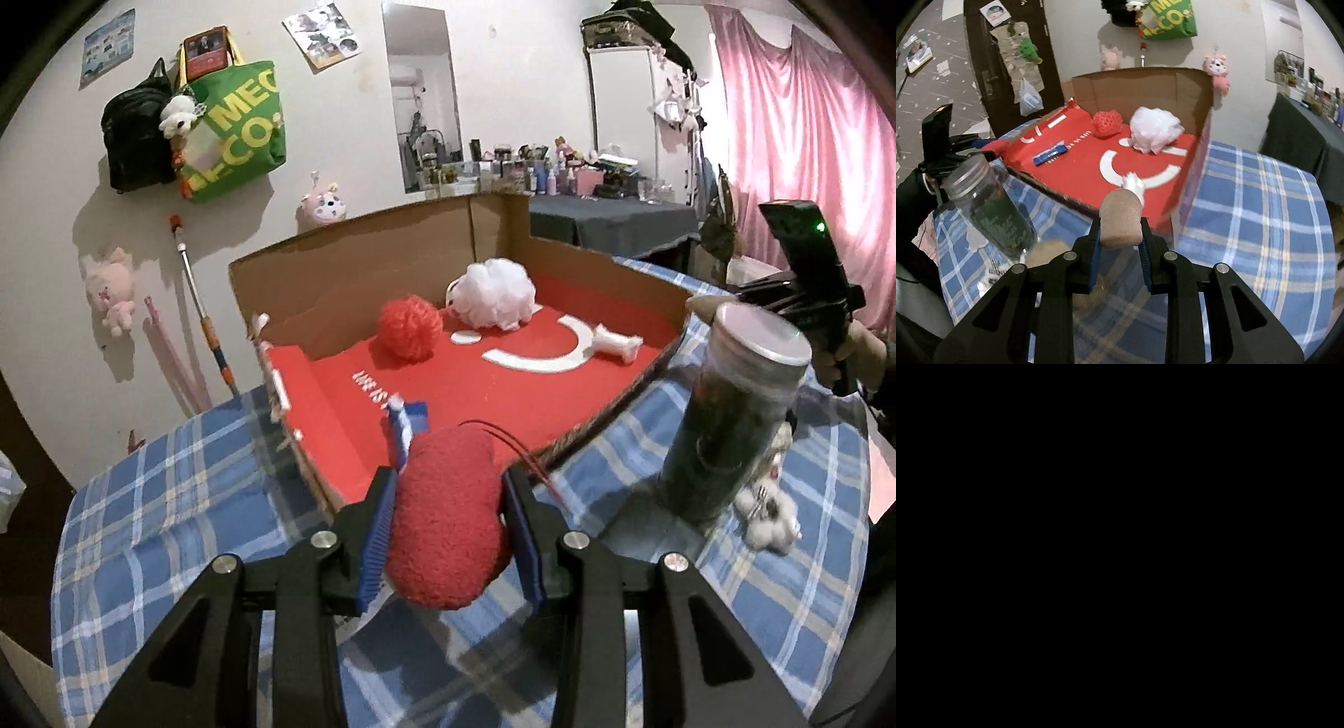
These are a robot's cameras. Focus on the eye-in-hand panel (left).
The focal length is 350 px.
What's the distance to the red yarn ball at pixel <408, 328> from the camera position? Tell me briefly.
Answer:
From the lens, the red yarn ball at pixel <408, 328> is about 30.9 centimeters away.
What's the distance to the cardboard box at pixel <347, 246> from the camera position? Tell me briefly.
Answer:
From the lens, the cardboard box at pixel <347, 246> is about 32.3 centimeters away.
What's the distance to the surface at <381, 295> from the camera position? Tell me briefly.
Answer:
From the lens, the surface at <381, 295> is about 37.2 centimeters away.
